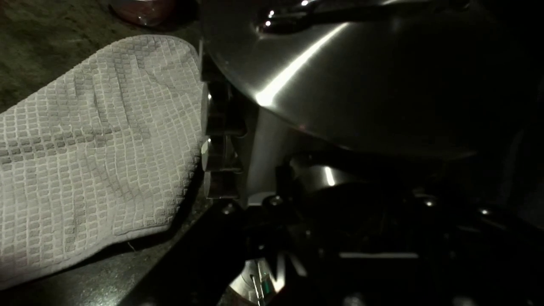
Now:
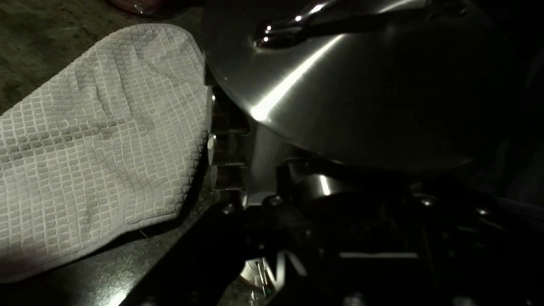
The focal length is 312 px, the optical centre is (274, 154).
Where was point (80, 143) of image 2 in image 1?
[73, 149]
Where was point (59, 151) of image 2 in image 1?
[50, 157]
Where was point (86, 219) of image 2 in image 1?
[71, 229]
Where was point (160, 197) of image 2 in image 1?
[151, 208]
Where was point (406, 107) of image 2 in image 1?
[416, 108]
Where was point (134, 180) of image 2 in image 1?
[126, 189]
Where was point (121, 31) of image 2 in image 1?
[124, 41]
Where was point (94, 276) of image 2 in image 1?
[75, 291]
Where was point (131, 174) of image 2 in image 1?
[123, 183]
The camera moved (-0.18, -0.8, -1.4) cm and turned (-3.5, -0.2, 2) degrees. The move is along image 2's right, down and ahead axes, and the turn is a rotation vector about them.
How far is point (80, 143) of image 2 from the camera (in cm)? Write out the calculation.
Same point in image 1: (73, 149)
Lens distortion: small
Corrected for the turn = (73, 149) rotated by (3.5, 0.2, -2) degrees = (74, 137)
Shift in x = 74 - 80 = -6 px, too small to triangulate
Depth ≈ 48.4 cm
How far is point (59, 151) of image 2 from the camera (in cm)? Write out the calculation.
Same point in image 1: (50, 157)
Lens distortion: small
Corrected for the turn = (50, 157) rotated by (3.5, 0.2, -2) degrees = (51, 146)
Shift in x = 51 - 59 = -8 px, too small to triangulate
Depth ≈ 47.4 cm
